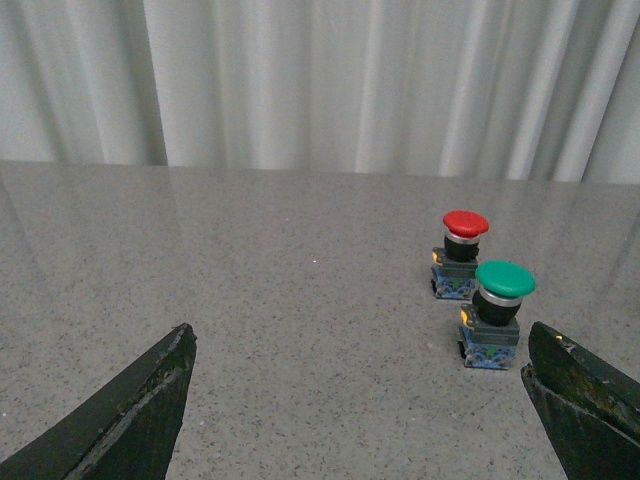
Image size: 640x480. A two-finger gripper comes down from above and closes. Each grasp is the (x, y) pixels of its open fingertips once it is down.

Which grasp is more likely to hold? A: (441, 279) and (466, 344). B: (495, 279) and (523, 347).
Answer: B

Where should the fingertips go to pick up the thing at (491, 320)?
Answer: [[456, 305], [535, 310]]

